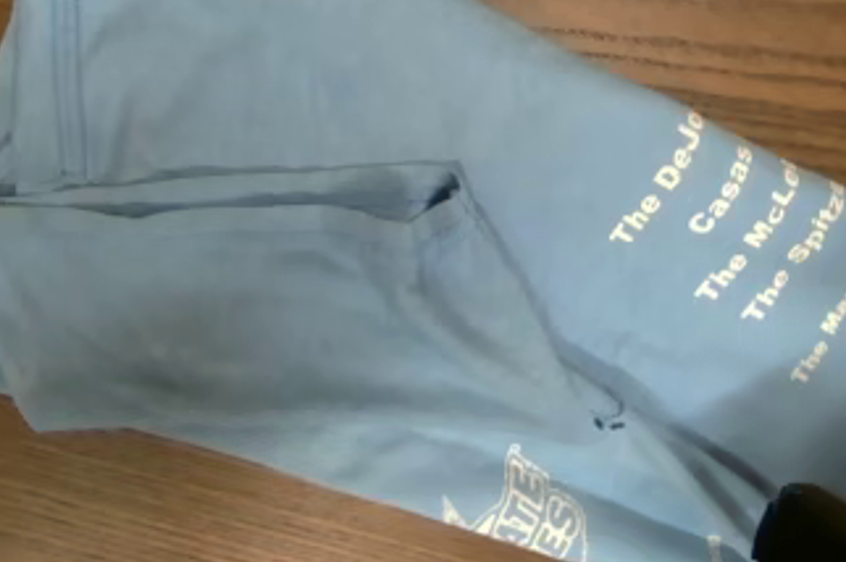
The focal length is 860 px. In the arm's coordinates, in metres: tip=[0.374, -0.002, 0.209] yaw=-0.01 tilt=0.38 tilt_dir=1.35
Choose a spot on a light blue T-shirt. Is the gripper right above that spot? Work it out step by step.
Light blue T-shirt: at (324, 237)
Where the gripper would land: (308, 258)
Error right in the picture ≈ 0.005 m
Error up in the picture ≈ 0.007 m
Picture right, in the arm's axes = (cos(yaw), sin(yaw)) = (cos(-0.01), sin(-0.01)) = (1.000, -0.010)
Picture up, in the arm's axes = (-sin(yaw), cos(yaw)) = (0.010, 1.000)
Move = error right × picture right + error up × picture up = 0.005 × (1.000, -0.010) + 0.007 × (0.010, 1.000) = (0.005, 0.007) m
Target = tip + move = (0.374, -0.002) + (0.005, 0.007) = (0.379, 0.005) m
Distance to move = √(0.005² + 0.007²) = 0.009 m
Lined up (within 0.02 m)? 0.009 < 0.02, so yes
